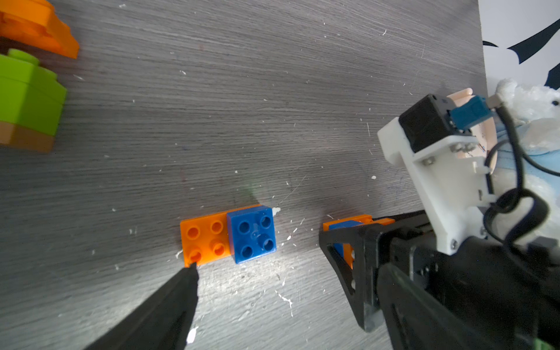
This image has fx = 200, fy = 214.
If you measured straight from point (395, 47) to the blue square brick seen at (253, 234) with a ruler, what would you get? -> 31.2 centimetres
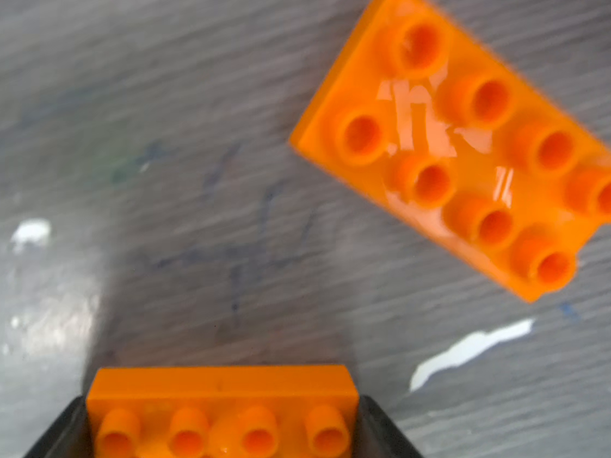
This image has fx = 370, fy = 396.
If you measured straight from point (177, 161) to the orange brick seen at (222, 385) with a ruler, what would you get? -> 4.9 centimetres
